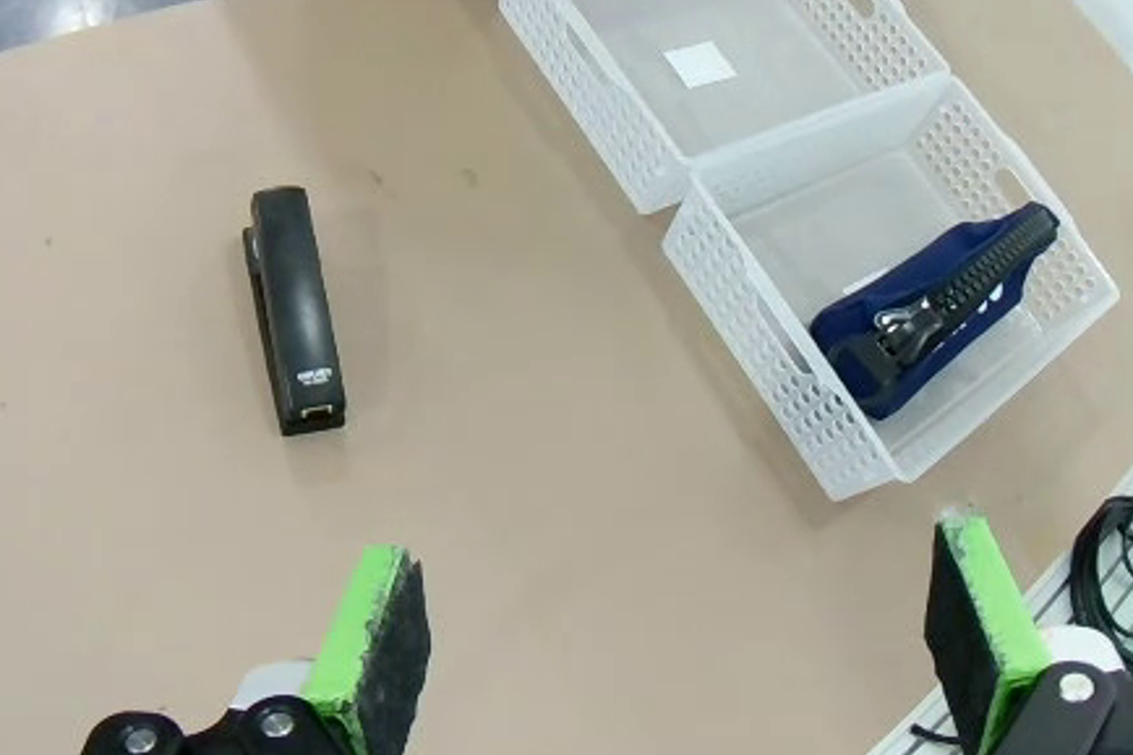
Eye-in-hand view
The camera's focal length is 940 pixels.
Give the true size of the stapler along its longest axis.
12.1 centimeters

Distance of the stapler from the lens?
42.0 centimeters

